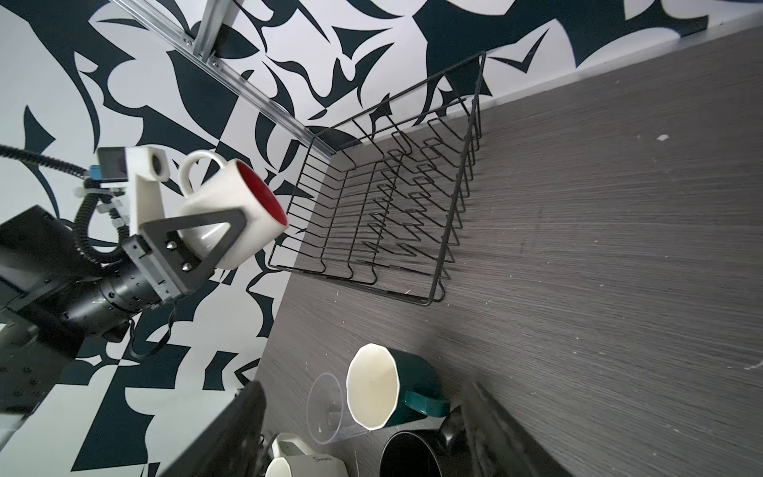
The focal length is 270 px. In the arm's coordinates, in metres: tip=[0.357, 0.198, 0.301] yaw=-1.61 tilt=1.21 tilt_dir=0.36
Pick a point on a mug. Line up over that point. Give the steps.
Mug: at (235, 202)
Spot straight below the gripper: (575, 417)
Error right in the image ≈ -0.152 m
Error up in the image ≈ 0.157 m
Image right, in the arm's axes = (cos(yaw), sin(yaw)) = (cos(-1.61), sin(-1.61)) = (-0.039, -0.999)
Image up, in the arm's axes = (-sin(yaw), cos(yaw)) = (0.999, -0.039)
Move = error right * image right + error up * image up = -0.152 * (-0.039, -0.999) + 0.157 * (0.999, -0.039) = (0.163, 0.146) m
New position = tip + move = (0.357, 0.198) + (0.163, 0.146) = (0.520, 0.344) m
Length of the move = sqrt(0.163^2 + 0.146^2) = 0.219 m
Lined up to begin with (within 0.02 m)? 0.219 >= 0.02, so no
